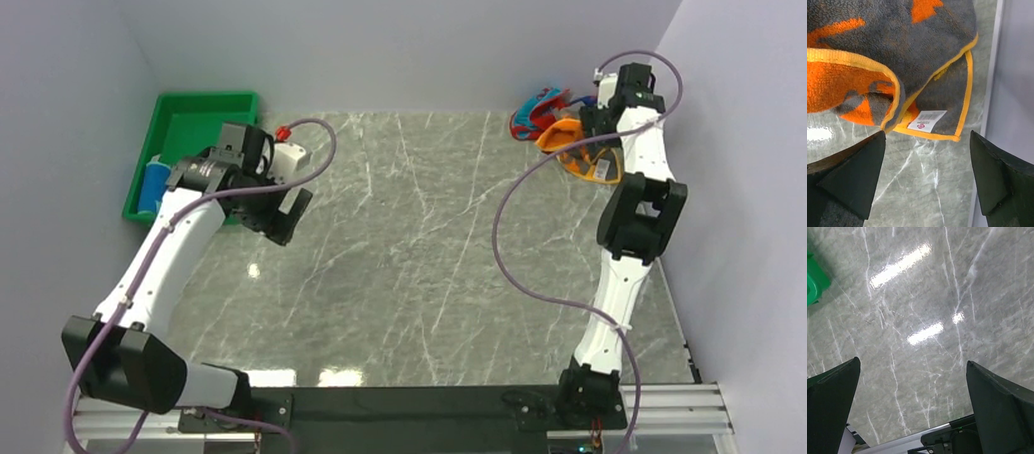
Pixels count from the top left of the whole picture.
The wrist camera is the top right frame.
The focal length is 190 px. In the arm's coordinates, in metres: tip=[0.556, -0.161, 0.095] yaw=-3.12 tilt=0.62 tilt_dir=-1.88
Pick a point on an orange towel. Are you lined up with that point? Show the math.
Orange towel: at (825, 90)
Where the gripper would land, going straight down: (917, 115)
Gap right in the picture ≈ -0.064 m
Gap up in the picture ≈ 0.041 m
Picture right, in the arm's axes = (cos(yaw), sin(yaw)) = (cos(-3.12), sin(-3.12)) = (-1.000, -0.022)
Picture up, in the arm's axes = (-sin(yaw), cos(yaw)) = (0.022, -1.000)
Move = gap right × picture right + gap up × picture up = -0.064 × (-1.000, -0.022) + 0.041 × (0.022, -1.000) = (0.065, -0.040) m
New position = tip + move = (0.556, -0.161) + (0.065, -0.040) = (0.621, -0.201) m
Distance to move = √(0.065² + (-0.040)²) = 0.076 m
Lined up (within 0.02 m)? 0.076 ≥ 0.02, so no
